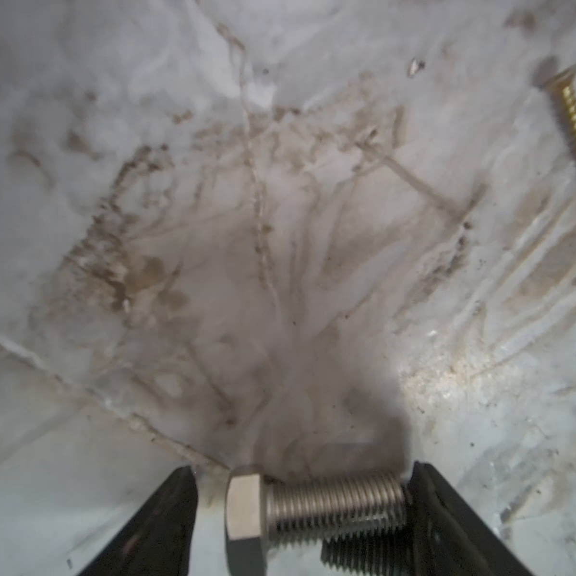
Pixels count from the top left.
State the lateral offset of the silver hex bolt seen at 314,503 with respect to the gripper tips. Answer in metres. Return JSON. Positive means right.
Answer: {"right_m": 0.003}
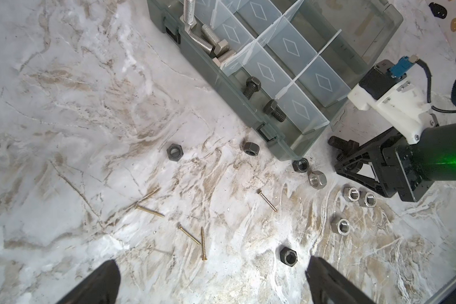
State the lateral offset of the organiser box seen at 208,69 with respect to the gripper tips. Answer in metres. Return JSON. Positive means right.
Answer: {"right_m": -0.005}
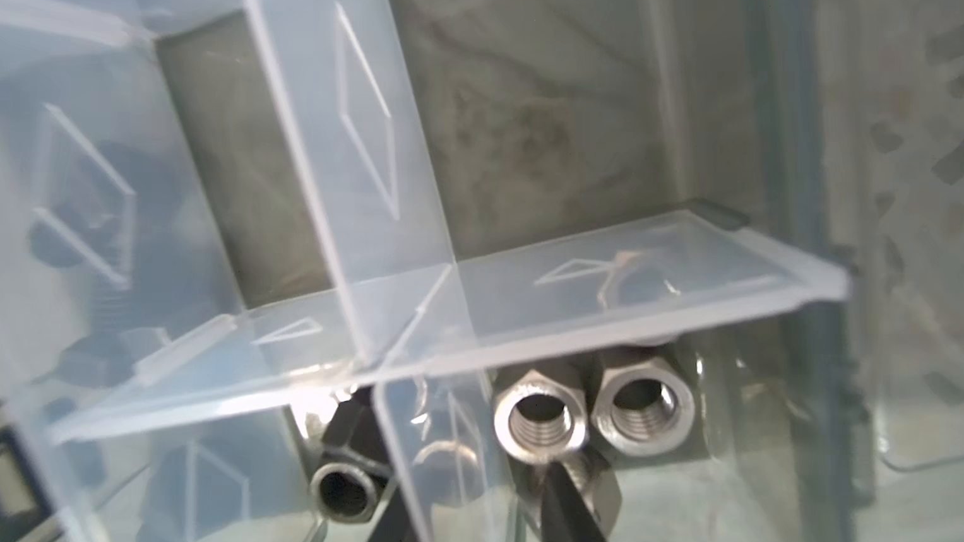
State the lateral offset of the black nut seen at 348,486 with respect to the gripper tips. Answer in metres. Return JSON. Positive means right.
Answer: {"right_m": -0.039}
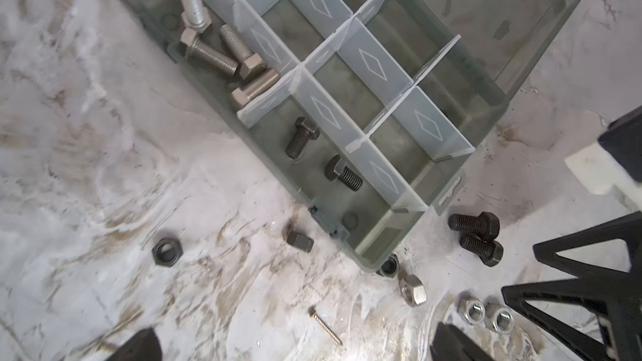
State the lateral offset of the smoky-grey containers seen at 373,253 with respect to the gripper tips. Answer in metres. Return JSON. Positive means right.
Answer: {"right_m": 0.064}
